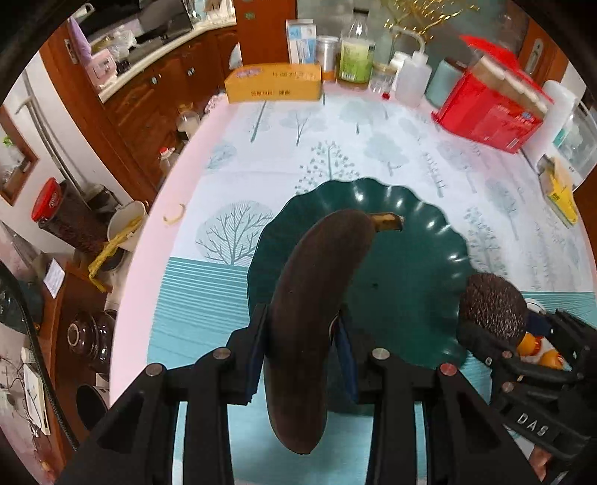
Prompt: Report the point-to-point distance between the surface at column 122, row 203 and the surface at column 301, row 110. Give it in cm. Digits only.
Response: 116.1

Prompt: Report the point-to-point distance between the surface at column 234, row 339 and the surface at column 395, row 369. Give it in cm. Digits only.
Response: 6.5

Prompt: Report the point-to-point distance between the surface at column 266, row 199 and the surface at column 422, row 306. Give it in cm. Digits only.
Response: 21.1

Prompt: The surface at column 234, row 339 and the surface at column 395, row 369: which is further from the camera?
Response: surface at column 234, row 339

